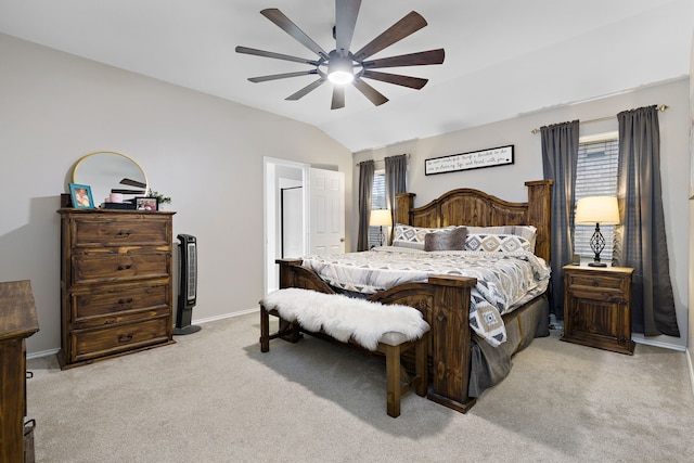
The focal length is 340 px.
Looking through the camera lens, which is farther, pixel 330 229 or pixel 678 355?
pixel 330 229

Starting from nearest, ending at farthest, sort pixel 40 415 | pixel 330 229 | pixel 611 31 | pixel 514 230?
1. pixel 40 415
2. pixel 611 31
3. pixel 514 230
4. pixel 330 229

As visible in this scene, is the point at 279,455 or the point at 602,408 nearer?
the point at 279,455

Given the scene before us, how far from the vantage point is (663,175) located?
3127 mm

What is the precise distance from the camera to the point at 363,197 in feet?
18.6

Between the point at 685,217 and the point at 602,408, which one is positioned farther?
the point at 685,217

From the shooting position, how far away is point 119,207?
10.2 ft

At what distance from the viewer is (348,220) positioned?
5.92m

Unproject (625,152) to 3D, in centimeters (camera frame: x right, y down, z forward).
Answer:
(271, -77, 328)

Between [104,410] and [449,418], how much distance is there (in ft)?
6.98

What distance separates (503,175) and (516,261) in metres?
1.55

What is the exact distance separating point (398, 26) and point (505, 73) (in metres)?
2.03

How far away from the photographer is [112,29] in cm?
285

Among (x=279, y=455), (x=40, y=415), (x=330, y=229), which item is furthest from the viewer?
(x=330, y=229)

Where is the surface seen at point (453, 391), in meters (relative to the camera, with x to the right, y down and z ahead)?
(0.68, 1.02, 2.13)

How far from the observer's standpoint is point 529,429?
1870 millimetres

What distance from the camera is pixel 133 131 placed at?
3.59 meters

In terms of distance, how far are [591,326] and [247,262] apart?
3.91 meters

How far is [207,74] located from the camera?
3.63m

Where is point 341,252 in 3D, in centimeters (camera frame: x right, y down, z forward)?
(-10, 35, 569)

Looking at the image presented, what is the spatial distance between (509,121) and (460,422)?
358 centimetres

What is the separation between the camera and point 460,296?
6.91ft

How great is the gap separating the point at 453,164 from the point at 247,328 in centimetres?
340
